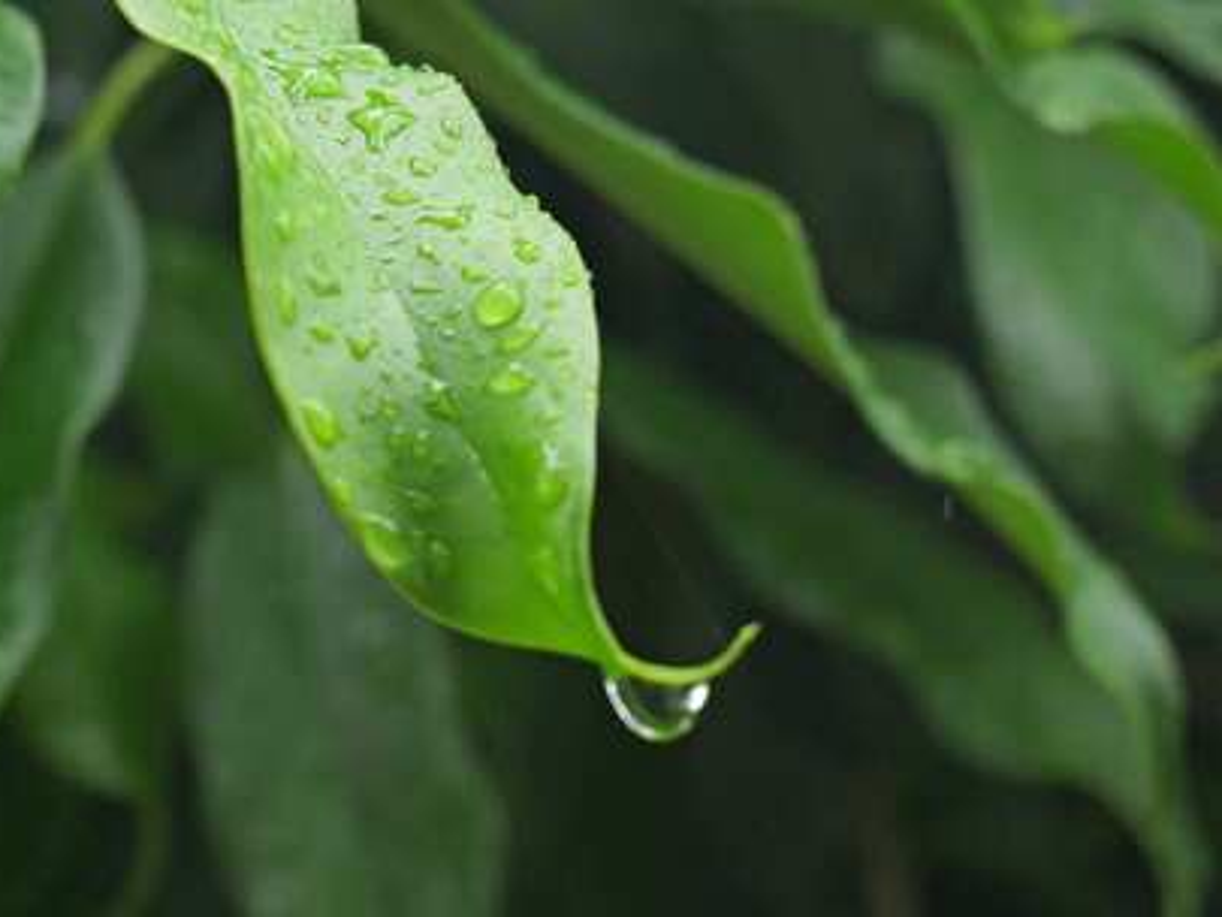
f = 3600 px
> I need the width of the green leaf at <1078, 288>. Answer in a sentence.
Measured across, the green leaf at <1078, 288> comes to 1.6 cm.
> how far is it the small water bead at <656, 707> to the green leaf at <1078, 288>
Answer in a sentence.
distance from the small water bead at <656, 707> to the green leaf at <1078, 288> is roughly 7.0 cm
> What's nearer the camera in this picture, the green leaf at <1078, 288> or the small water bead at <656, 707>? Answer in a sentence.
Out of the green leaf at <1078, 288> and the small water bead at <656, 707>, closest to the camera is the small water bead.
